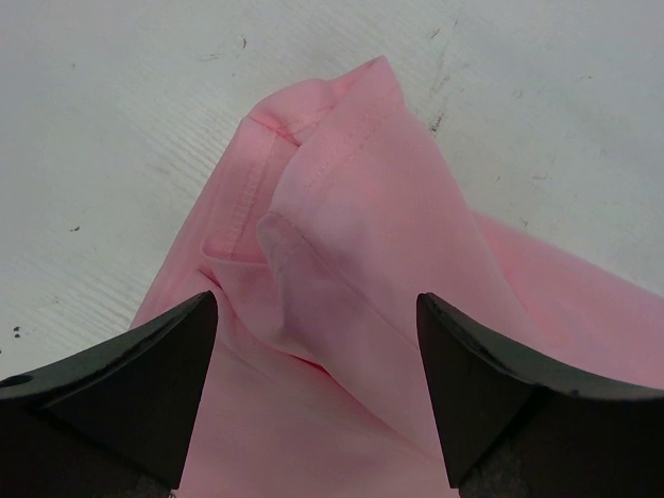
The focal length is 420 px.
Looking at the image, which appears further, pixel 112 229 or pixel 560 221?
pixel 560 221

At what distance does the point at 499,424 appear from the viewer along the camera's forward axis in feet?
0.25

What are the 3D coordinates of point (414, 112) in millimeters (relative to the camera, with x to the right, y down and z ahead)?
(39, -65, 199)

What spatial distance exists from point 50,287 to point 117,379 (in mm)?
127

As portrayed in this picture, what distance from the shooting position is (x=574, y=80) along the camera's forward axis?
0.687 ft

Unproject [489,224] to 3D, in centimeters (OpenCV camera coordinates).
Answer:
(7.6, -1.2, 20.3)

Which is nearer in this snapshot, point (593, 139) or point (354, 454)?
point (354, 454)

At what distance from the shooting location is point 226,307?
0.601 ft

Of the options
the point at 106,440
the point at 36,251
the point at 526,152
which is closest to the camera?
the point at 106,440

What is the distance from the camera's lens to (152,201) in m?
0.18

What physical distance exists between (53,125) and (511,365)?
19.7 cm

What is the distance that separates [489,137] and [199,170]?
139 millimetres

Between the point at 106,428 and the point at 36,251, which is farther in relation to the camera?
the point at 36,251

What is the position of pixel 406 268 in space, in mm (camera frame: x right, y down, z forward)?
(34, 9, 192)

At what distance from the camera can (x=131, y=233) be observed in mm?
183

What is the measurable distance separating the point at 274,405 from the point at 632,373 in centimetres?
18.5

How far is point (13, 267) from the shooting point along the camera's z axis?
17.7 cm

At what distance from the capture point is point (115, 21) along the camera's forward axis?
180 millimetres

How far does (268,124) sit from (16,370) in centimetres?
15.3

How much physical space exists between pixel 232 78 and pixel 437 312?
13.8 cm

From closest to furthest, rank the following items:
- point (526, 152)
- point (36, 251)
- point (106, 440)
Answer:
point (106, 440) → point (36, 251) → point (526, 152)

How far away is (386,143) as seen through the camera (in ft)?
0.63

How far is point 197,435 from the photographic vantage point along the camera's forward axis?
18.3cm
